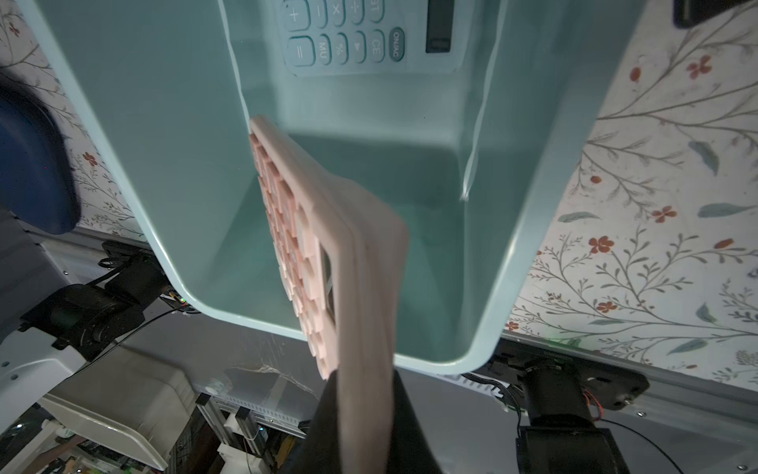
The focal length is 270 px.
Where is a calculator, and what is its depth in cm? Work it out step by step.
Location: (340, 36)
Edges: (280, 38), (468, 38)
Size in pixels = 468 - 280 = 188 px
Physical size ~ 14.0 cm
Distance from the camera = focal length * physical size / size in pixels = 270 * 14.0 / 188 = 20.1 cm
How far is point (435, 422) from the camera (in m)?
0.503
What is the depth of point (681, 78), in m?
0.177
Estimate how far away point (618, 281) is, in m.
0.265
